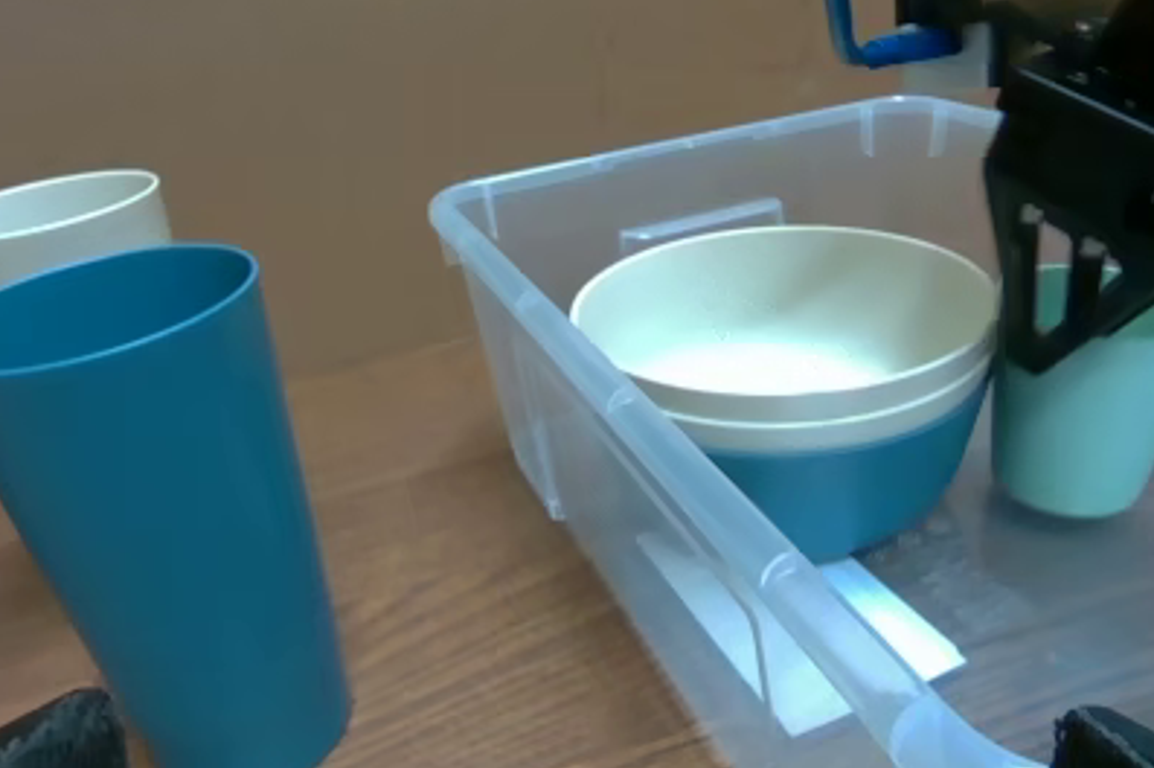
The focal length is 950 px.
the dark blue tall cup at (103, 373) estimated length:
0.178 m.
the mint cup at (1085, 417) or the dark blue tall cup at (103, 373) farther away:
The mint cup.
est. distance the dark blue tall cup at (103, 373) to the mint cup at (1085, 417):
0.323 m.
